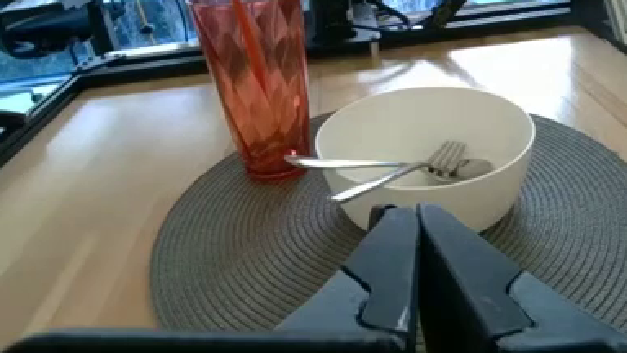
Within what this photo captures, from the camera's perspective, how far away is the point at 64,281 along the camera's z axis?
0.398m

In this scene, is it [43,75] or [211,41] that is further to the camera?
[43,75]

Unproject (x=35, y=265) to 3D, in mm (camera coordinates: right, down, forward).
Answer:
(-206, 65, 422)

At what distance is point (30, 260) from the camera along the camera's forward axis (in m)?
0.427

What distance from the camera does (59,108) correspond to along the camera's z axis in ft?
2.321

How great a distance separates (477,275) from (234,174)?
42.3 centimetres

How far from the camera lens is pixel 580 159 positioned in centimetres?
41.8

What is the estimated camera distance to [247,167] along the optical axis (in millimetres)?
477

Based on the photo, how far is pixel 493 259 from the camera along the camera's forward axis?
0.247 feet

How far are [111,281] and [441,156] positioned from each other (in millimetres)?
265

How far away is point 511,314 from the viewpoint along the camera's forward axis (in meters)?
0.061

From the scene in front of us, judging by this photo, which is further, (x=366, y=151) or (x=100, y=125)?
(x=100, y=125)

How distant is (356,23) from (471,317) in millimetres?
732

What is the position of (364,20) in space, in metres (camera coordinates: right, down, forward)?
(0.076, -0.230, 0.760)

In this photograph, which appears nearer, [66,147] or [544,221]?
[544,221]

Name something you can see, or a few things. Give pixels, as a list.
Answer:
- silver spoon [353,164]

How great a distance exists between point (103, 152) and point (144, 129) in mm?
55

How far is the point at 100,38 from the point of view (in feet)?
6.462
